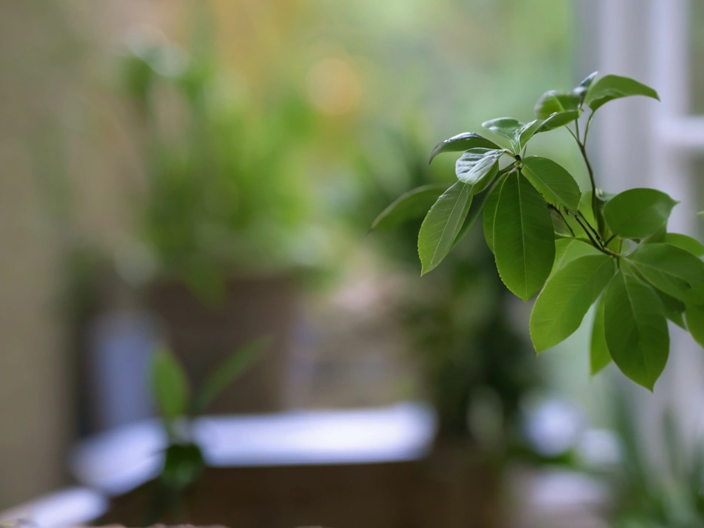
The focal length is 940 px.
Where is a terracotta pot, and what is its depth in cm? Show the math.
Location: (231, 334)
Edges: (155, 284), (286, 369)
Apparent size = √((286 − 155)² + (369 − 284)²) = 156 px
Physical size ≈ 29.0 cm
Distance from the camera = focal length × physical size ÷ apparent size = 940 × 29.0 ÷ 156 = 174.7 cm
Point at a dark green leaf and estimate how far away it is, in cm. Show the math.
Location: (635, 329)
Edges: (621, 264), (651, 389)
Apparent size = √((651 − 621)² + (389 − 264)²) = 129 px
Physical size ≈ 7.1 cm
Distance from the camera = focal length × physical size ÷ apparent size = 940 × 7.1 ÷ 129 = 51.7 cm
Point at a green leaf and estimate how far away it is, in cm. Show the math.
Location: (523, 237)
Edges: (518, 174), (526, 299)
Apparent size = √((526 − 518)² + (299 − 174)²) = 125 px
Physical size ≈ 6.6 cm
Distance from the camera = focal length × physical size ÷ apparent size = 940 × 6.6 ÷ 125 = 49.6 cm
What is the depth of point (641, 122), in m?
1.72
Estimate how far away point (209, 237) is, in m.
1.81
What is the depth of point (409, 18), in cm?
228.9
